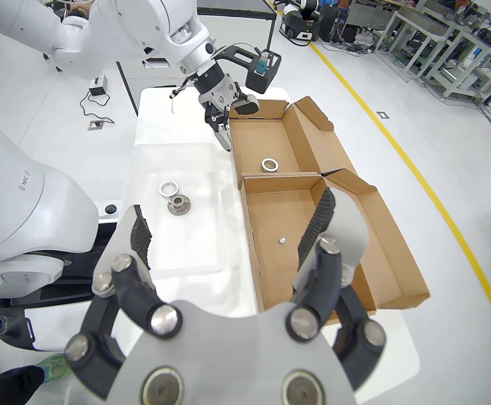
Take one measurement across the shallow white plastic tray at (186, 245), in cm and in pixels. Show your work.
Physical span ≈ 30.7 cm
Edge pixels: (167, 144), (174, 276)
Span in the image = √((174 - 167)² + (276 - 144)²) = 132 px
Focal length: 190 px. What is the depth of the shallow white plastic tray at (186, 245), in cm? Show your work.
Distance from the camera = focal length × physical span / span in the image = 190 × 30.7 / 132 = 44.2 cm
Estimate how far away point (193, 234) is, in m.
0.438
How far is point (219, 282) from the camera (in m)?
0.390
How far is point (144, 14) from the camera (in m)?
0.226
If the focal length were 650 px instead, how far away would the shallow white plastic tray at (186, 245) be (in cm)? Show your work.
Distance from the camera = focal length × physical span / span in the image = 650 × 30.7 / 132 = 151.2 cm
